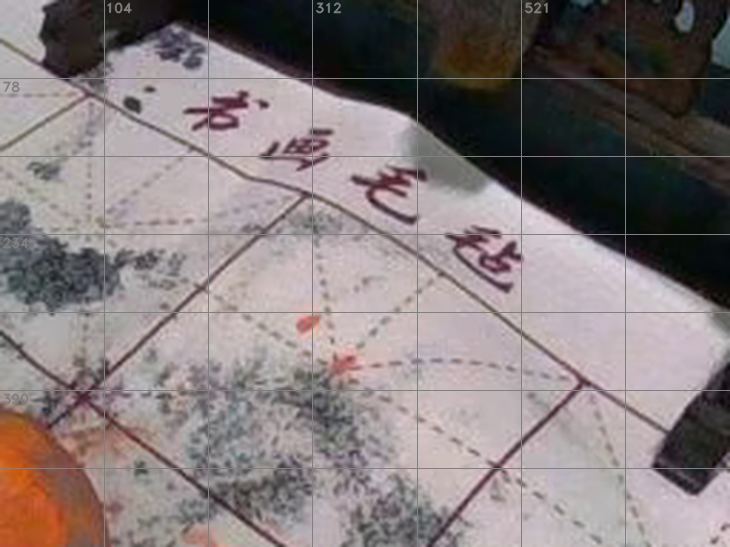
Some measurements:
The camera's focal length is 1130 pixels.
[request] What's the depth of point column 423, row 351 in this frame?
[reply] 31.0 cm
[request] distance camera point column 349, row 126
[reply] 38.3 cm
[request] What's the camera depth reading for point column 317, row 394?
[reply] 30.2 cm
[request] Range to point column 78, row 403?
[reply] 29.8 cm
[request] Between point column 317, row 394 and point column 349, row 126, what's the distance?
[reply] 11.4 cm
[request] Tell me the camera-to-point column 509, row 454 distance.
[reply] 29.1 cm
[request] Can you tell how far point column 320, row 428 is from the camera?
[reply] 29.5 cm
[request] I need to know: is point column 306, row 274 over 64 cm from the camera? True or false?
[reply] false
